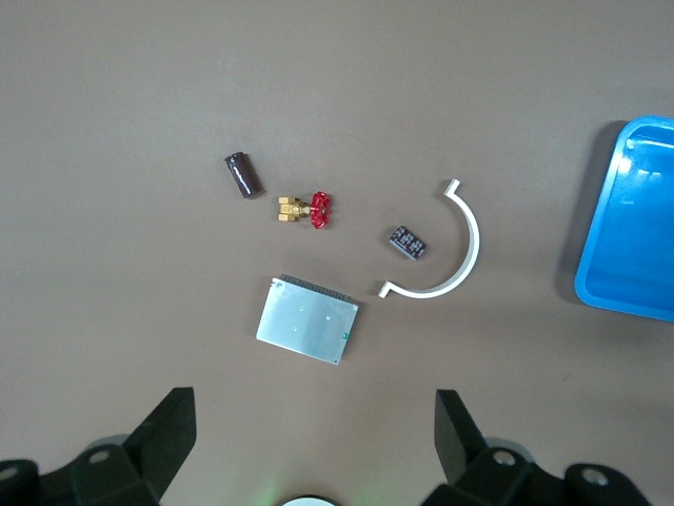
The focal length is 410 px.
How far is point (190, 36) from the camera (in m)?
0.57
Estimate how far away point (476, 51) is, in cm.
55.4
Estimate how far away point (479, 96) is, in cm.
56.4
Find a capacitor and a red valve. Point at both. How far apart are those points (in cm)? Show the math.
Capacitor: at (246, 179), depth ≈ 57.8 cm
Red valve: at (321, 210), depth ≈ 56.4 cm
Difference in the image plane ≈ 11.6 cm
Depth difference = 57.8 − 56.4 = 1.4 cm
Straight-line distance = √(difference in the image plane² + depth difference²) = √(11.6² + 1.4²) = 11.7 cm
